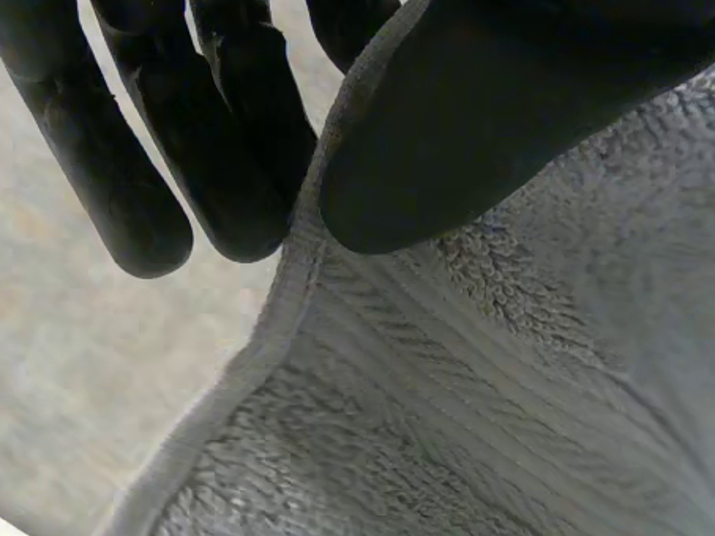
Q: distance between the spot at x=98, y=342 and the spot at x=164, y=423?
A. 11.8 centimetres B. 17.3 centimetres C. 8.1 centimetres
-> A
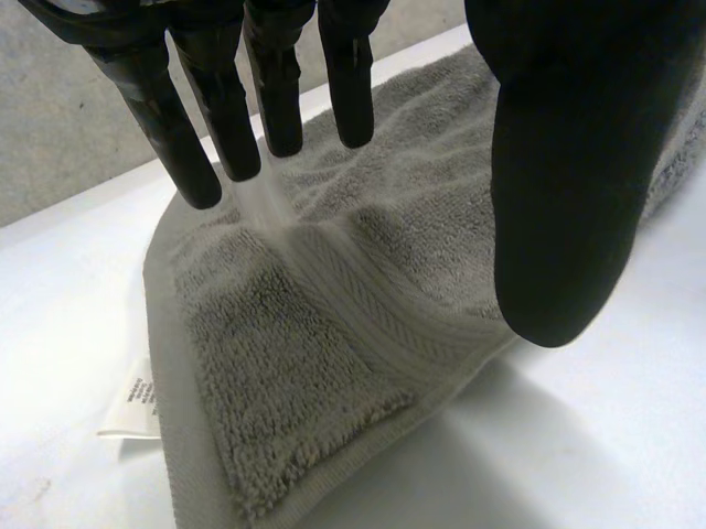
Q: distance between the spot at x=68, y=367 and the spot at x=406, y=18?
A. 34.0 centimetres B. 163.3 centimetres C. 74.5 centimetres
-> C
